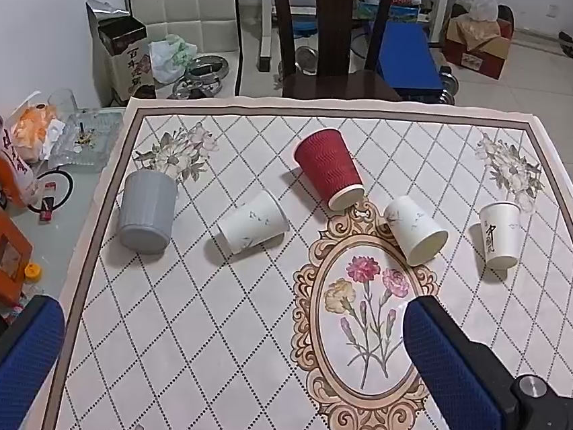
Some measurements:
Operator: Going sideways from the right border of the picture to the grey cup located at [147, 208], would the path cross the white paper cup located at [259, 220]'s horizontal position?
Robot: yes
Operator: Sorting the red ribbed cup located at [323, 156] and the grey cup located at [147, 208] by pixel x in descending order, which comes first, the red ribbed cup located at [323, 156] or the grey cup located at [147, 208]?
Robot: the red ribbed cup
